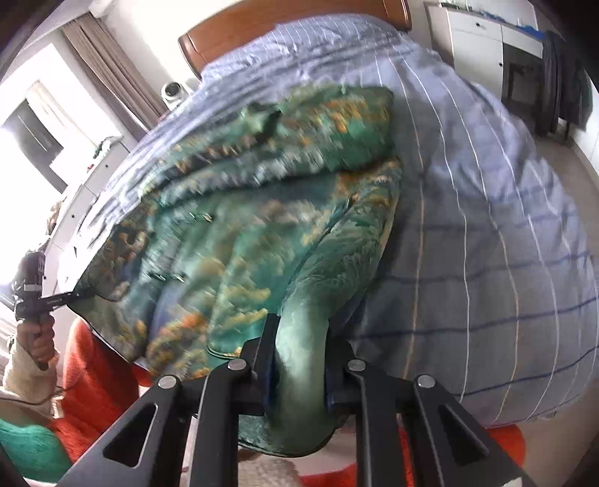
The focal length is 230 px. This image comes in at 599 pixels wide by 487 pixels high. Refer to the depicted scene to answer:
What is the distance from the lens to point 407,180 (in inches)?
9.38

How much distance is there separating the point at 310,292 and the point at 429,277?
12.7 centimetres

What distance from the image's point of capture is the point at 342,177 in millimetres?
249

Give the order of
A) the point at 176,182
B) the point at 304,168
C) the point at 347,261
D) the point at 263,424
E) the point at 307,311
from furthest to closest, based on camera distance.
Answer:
the point at 176,182
the point at 304,168
the point at 347,261
the point at 307,311
the point at 263,424

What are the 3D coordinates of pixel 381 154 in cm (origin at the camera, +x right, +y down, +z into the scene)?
(10.4, -12.8, 24.6)

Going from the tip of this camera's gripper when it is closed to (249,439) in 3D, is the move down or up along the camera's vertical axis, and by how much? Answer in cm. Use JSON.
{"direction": "down", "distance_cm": 3.8}

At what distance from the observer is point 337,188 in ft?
0.786

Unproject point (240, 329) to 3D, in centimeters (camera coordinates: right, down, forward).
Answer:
(-4.7, 6.0, 18.5)

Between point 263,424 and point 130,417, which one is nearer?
point 130,417

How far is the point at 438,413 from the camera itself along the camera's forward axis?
0.155 feet

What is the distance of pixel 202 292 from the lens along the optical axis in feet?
0.740

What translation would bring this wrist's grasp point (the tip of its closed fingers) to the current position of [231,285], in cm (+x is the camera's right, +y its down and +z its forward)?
(-6.3, -1.2, 8.4)

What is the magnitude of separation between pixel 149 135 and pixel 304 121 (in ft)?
3.372

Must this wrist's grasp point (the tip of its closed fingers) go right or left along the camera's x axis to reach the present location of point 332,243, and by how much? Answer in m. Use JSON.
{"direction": "right", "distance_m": 0.021}

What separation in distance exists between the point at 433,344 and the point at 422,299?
3.9 centimetres

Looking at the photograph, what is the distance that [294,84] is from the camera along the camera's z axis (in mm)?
552

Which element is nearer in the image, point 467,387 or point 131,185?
point 467,387

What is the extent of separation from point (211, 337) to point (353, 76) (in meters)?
0.669

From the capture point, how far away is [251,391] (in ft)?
0.223

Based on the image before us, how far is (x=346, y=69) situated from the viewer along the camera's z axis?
0.507 meters

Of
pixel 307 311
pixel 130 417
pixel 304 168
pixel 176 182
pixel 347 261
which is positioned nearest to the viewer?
pixel 130 417

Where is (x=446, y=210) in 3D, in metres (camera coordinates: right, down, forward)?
(0.159, -0.052, 0.201)

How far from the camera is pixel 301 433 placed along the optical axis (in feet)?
0.218

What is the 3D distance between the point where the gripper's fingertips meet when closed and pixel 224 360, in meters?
0.092

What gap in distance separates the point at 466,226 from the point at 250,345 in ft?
0.739

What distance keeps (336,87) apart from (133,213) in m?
0.490

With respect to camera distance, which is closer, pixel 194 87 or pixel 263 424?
pixel 263 424
